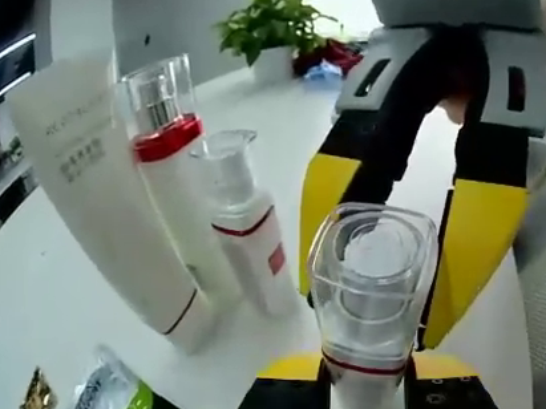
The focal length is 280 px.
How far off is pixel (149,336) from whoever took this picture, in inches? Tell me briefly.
Close to 7.5 inches.
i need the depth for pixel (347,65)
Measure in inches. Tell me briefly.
Close to 31.4 inches.
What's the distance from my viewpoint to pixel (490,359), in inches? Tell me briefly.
Around 4.5 inches.
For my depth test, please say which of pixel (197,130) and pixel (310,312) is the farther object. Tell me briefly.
Probably pixel (310,312).
